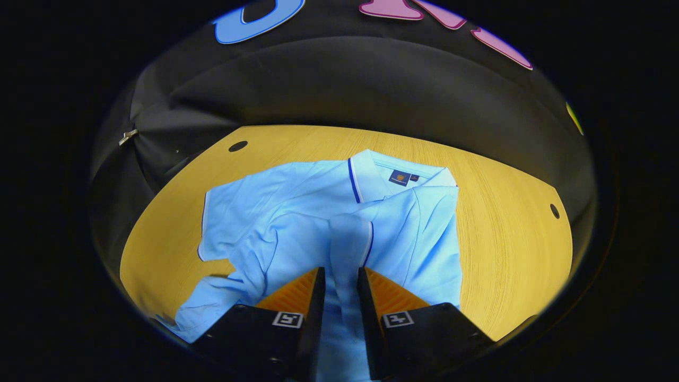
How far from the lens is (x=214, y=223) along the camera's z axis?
192 mm

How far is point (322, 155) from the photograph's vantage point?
0.925 ft

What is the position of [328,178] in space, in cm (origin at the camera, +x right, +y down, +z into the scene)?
(-1.6, -2.9, 24.5)

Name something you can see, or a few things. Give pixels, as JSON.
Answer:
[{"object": "wooden table", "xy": [509, 223]}]

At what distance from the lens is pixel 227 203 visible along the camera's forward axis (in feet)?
0.715

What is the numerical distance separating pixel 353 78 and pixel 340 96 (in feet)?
0.178

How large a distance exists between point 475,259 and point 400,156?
0.220 meters

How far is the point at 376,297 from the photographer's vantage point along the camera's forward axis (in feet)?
0.288

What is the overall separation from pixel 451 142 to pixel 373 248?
0.317 metres

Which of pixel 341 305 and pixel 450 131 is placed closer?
pixel 341 305

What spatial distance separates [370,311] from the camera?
7.9 cm

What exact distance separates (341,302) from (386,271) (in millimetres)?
54

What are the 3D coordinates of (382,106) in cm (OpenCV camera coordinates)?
(8.3, -19.5, 28.3)

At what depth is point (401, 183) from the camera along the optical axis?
0.233m

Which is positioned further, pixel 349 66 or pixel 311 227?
pixel 349 66

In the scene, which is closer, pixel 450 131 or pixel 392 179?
pixel 392 179

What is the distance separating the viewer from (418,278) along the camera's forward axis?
5.32 inches

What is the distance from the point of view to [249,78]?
0.252 meters
